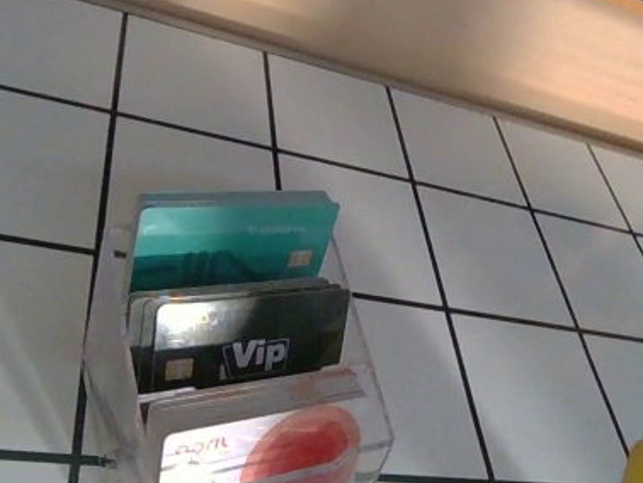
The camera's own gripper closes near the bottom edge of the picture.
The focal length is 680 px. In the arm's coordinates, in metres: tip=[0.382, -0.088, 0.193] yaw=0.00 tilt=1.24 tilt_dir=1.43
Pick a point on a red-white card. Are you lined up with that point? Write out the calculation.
Red-white card: pixel (283, 470)
Going straight down, the gripper lands: below the image
Gap right in the image ≈ 0.060 m
Gap up in the image ≈ 0.067 m
Image right, in the arm's axes = (cos(yaw), sin(yaw)) = (cos(0.00), sin(0.00)) = (1.000, 0.000)
Image up, in the arm's axes = (-sin(yaw), cos(yaw)) = (0.000, 1.000)
Move = gap right × image right + gap up × image up = 0.060 × (1.000, 0.000) + 0.067 × (0.000, 1.000) = (0.060, 0.067) m
Goal = tip + move = (0.382, -0.088) + (0.060, 0.067) = (0.442, -0.021) m
Distance to move = √(0.060² + 0.067²) = 0.090 m
Lined up (within 0.02 m)? 0.090 ≥ 0.02, so no
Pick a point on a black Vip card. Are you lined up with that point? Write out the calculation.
Black Vip card: pixel (250, 344)
Going straight down, the gripper lands: below the image
Gap right in the image ≈ 0.040 m
Gap up in the image ≈ 0.110 m
Image right, in the arm's axes = (cos(yaw), sin(yaw)) = (cos(0.00), sin(0.00)) = (1.000, 0.000)
Image up, in the arm's axes = (-sin(yaw), cos(yaw)) = (0.000, 1.000)
Move = gap right × image right + gap up × image up = 0.040 × (1.000, 0.000) + 0.110 × (0.000, 1.000) = (0.040, 0.110) m
Goal = tip + move = (0.382, -0.088) + (0.040, 0.110) = (0.422, 0.022) m
Distance to move = √(0.040² + 0.110²) = 0.117 m
Lined up (within 0.02 m)? 0.117 ≥ 0.02, so no
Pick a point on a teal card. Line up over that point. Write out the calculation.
Teal card: pixel (230, 240)
Going straight down, the gripper lands: below the image
Gap right in the image ≈ 0.022 m
Gap up in the image ≈ 0.143 m
Image right, in the arm's axes = (cos(yaw), sin(yaw)) = (cos(0.00), sin(0.00)) = (1.000, 0.000)
Image up, in the arm's axes = (-sin(yaw), cos(yaw)) = (0.000, 1.000)
Move = gap right × image right + gap up × image up = 0.022 × (1.000, 0.000) + 0.143 × (0.000, 1.000) = (0.022, 0.143) m
Goal = tip + move = (0.382, -0.088) + (0.022, 0.143) = (0.404, 0.055) m
Distance to move = √(0.022² + 0.143²) = 0.145 m
Lined up before moving (within 0.02 m)? 0.145 ≥ 0.02, so no
